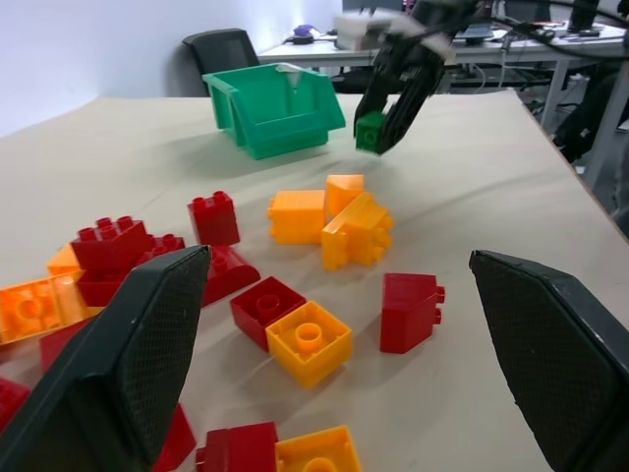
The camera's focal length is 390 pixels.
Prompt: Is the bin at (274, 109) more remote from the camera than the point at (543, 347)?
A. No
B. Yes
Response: B

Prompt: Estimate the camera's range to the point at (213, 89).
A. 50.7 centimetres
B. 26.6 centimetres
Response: A

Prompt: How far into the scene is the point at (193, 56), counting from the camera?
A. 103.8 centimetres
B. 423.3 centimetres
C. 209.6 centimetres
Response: A

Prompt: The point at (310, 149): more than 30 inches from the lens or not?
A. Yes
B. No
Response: B

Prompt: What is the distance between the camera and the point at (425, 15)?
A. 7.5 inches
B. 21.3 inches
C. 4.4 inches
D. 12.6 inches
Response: D

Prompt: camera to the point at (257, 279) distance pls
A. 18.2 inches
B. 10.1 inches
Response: B

